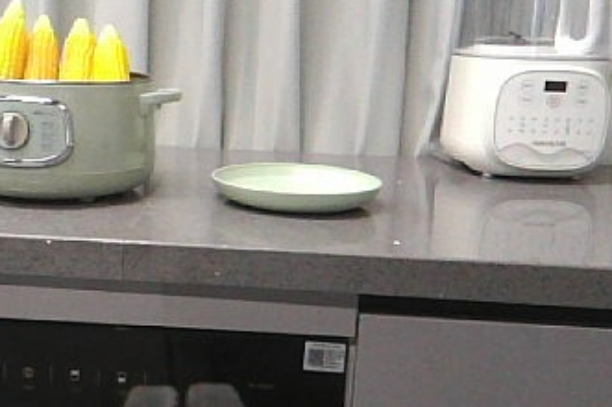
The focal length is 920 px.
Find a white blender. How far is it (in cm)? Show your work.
Location: (527, 110)
Edge pixels: (458, 35), (607, 45)
Size in pixels = √((607 − 458)² + (45 − 35)²) = 149 px
Actual size ≈ 21.4 cm
Depth = focal length × actual size / size in pixels = 920 × 21.4 / 149 = 132.1 cm
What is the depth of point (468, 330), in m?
0.873
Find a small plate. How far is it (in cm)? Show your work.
Location: (315, 178)
Edge pixels: (219, 187), (379, 187)
Size in pixels = 379 − 219 = 160 px
Actual size ≈ 17.8 cm
Depth = focal length × actual size / size in pixels = 920 × 17.8 / 160 = 102.3 cm
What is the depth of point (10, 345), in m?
0.918
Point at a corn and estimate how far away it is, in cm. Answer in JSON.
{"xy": [6, 50], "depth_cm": 109.3}
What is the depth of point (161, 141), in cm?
150.1
